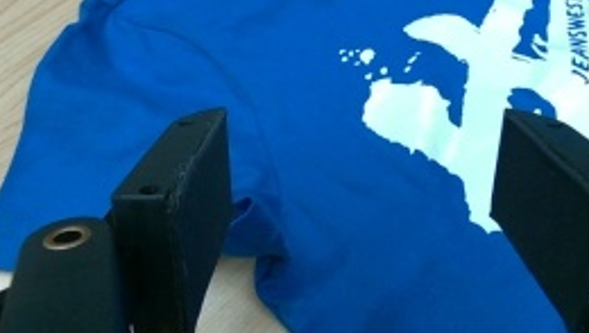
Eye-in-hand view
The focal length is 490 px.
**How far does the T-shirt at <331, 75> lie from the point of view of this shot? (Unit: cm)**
About 20.1 cm.

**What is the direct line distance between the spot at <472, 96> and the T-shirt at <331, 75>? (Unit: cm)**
5.7 cm

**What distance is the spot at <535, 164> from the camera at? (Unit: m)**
Around 0.089 m.

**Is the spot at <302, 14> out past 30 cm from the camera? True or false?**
false

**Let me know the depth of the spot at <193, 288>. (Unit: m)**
The depth is 0.084 m.

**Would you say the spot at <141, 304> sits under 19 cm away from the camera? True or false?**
true

